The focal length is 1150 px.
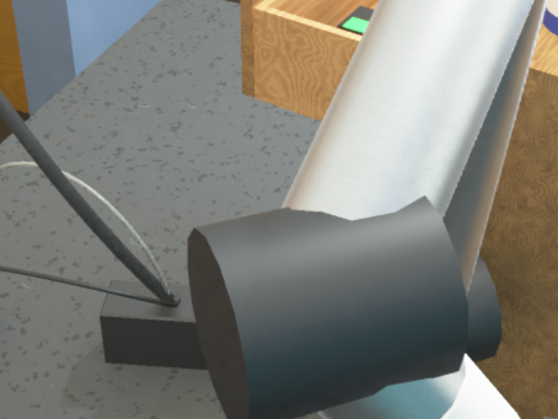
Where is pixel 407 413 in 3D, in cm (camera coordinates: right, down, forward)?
(6.1, 9.7, 54.3)

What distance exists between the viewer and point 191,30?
1.63m

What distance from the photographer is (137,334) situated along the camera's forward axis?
1086 mm

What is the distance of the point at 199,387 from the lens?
1.09m

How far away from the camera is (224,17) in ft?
5.43

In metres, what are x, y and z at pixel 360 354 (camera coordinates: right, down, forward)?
(0.037, 0.065, 0.512)

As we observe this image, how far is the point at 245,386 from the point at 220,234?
0.07m

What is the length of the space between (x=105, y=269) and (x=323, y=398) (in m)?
0.73

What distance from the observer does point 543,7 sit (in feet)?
2.19

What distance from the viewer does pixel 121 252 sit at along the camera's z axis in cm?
101.7

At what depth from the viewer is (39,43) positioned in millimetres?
2120

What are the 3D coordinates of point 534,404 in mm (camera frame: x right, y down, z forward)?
(225, 173, 1003)

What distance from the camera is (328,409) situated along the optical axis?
548mm

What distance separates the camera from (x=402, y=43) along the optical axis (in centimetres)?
56.1
